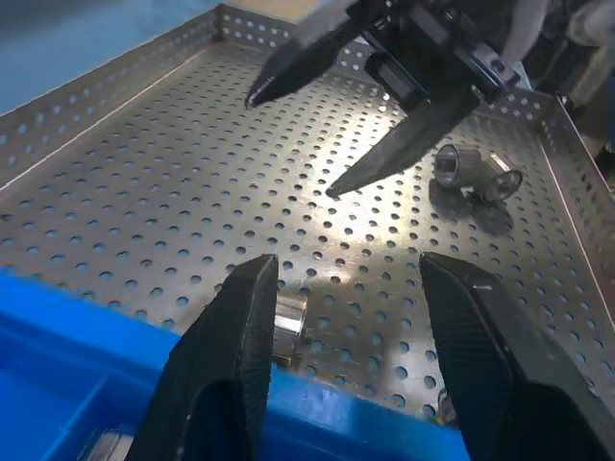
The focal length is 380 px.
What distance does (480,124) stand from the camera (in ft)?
1.363

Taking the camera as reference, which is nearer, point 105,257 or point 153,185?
point 105,257

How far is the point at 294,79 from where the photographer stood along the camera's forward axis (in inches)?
6.26

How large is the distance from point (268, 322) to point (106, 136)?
24.8 cm

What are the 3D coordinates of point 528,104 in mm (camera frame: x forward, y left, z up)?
(417, -243, 145)

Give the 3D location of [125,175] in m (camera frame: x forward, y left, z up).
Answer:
(0.248, 0.125, 0.039)

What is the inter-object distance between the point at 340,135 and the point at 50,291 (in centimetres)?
27.2

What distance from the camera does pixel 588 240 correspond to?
286mm

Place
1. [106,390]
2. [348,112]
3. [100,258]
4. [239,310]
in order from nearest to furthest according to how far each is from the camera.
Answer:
[239,310]
[106,390]
[100,258]
[348,112]

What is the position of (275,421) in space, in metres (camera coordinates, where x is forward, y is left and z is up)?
(0.109, 0.011, -0.055)

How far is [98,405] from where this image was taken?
11.9 centimetres

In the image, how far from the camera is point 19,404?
0.136m

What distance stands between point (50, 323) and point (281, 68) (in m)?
0.122

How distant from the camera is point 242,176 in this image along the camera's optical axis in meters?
0.272

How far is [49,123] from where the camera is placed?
9.48 inches

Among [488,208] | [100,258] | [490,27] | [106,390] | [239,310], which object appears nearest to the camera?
[239,310]

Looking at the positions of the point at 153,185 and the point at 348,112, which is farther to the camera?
the point at 348,112

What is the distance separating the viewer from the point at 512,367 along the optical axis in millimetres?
61

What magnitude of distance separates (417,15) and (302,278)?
144mm

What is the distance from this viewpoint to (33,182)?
0.745 feet

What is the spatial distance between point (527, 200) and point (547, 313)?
0.118 m

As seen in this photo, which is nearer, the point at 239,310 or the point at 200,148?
the point at 239,310

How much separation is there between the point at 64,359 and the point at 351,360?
123mm
